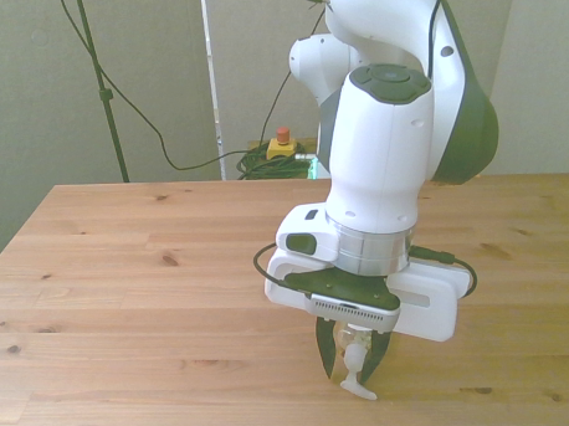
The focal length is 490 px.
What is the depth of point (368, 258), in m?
0.44
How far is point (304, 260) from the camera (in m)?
0.49
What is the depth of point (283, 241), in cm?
48.0
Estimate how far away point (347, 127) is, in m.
0.41
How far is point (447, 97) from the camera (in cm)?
48.2
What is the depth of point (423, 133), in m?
0.40
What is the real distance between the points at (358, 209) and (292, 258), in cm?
9.7
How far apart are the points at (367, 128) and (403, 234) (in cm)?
10.6
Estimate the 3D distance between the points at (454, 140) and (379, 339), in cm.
21.9
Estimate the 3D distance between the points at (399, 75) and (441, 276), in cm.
19.0
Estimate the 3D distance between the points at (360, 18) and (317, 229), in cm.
29.8
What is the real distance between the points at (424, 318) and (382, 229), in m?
0.12
